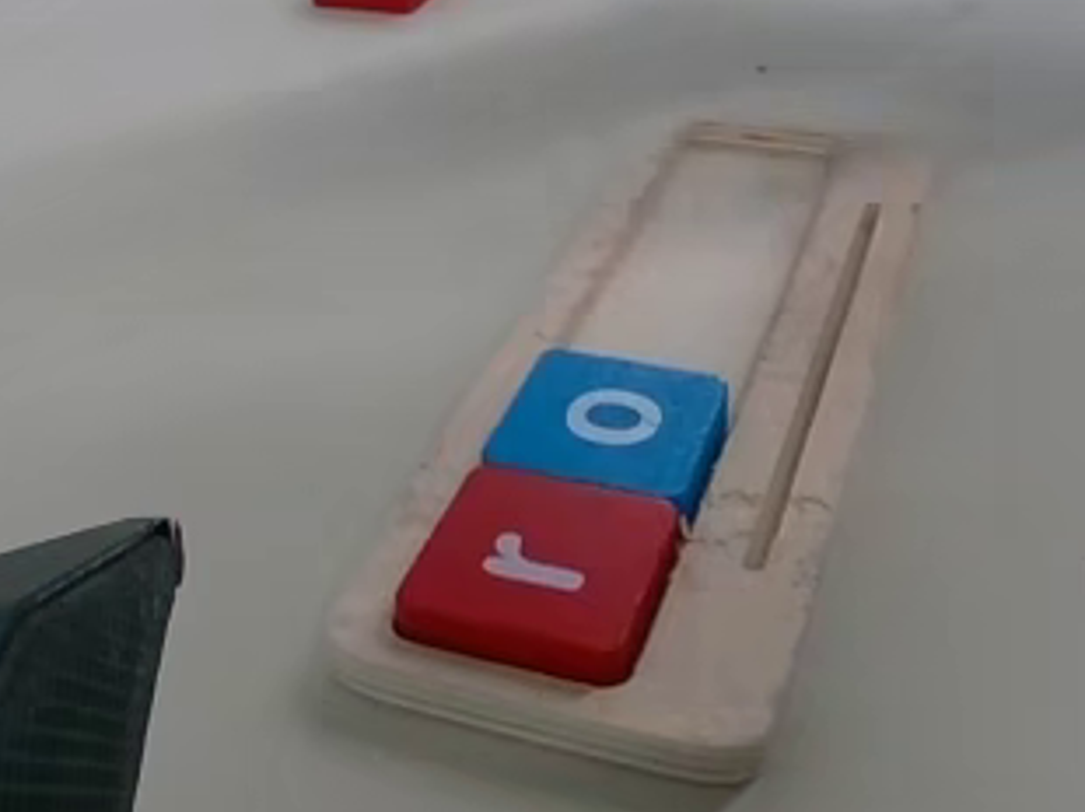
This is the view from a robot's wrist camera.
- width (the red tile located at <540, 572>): 3.0 centimetres
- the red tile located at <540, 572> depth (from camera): 17.0 centimetres
